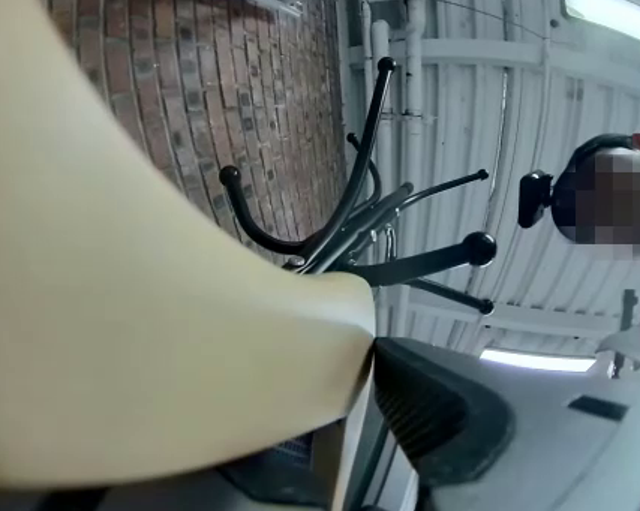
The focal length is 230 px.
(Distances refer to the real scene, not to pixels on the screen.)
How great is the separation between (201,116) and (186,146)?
9.3 centimetres

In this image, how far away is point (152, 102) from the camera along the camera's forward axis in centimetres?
38.9

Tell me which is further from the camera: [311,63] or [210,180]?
[311,63]

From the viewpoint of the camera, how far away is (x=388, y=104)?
3.265 ft

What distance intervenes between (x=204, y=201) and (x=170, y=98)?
0.280 meters

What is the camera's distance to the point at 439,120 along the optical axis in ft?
3.939

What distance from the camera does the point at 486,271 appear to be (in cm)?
160.1

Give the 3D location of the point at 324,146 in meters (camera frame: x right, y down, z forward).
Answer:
(0.014, -0.557, 1.072)

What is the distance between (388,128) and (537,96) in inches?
39.99

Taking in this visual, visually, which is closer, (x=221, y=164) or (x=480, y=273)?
(x=221, y=164)

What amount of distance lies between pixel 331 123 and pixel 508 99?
1.136 meters

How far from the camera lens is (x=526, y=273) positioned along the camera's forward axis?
4.671 ft

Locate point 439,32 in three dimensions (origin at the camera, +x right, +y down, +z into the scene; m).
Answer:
(0.708, -1.369, 0.874)

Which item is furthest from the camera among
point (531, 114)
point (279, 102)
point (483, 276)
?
point (483, 276)

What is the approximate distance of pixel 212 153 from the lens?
1.870ft

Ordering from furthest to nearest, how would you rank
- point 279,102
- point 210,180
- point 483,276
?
point 483,276
point 279,102
point 210,180

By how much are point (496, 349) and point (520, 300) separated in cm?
49.3

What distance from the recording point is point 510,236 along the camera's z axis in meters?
1.352

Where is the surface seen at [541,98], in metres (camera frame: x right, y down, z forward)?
(1.337, -0.931, 0.785)

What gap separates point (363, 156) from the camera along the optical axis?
214 millimetres

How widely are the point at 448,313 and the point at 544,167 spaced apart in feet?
4.586

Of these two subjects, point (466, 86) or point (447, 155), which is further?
point (447, 155)

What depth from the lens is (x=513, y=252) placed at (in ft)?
4.599
